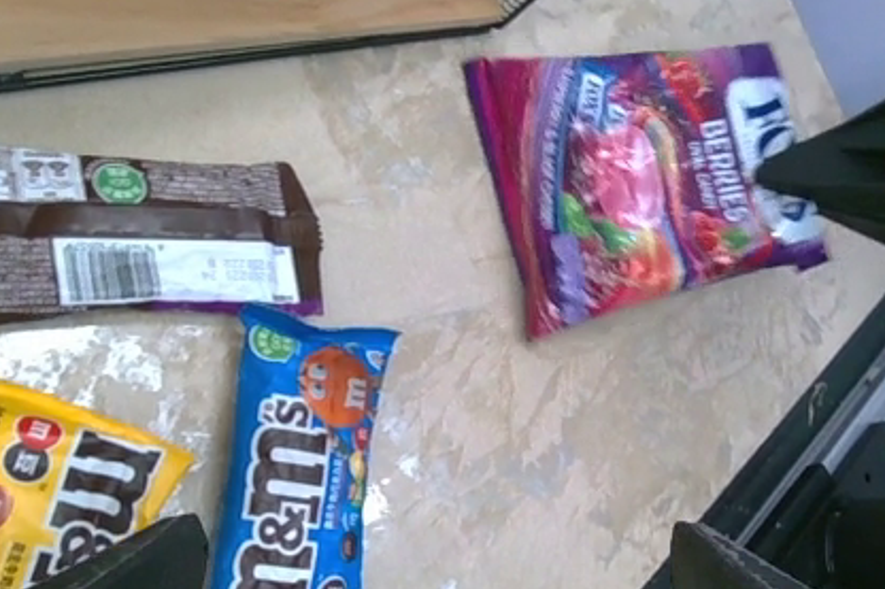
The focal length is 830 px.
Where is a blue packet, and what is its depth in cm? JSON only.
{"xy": [288, 547], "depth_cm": 28.3}
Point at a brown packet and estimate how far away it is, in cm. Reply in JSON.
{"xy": [5, 234], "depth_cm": 25.5}
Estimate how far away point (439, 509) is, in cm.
34.6
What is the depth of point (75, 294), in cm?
26.3
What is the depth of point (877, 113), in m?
0.358
